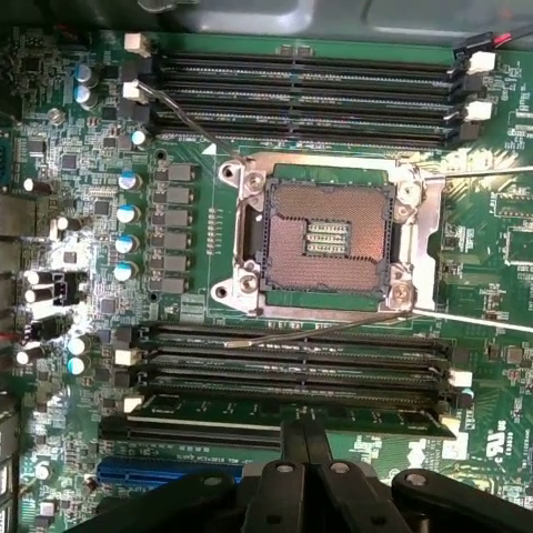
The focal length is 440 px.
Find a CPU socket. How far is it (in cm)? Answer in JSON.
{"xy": [319, 238], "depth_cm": 20.3}
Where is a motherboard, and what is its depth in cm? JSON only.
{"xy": [193, 265], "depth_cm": 20.6}
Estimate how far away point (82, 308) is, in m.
0.209
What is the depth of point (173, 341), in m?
0.207
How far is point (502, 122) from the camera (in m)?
0.199
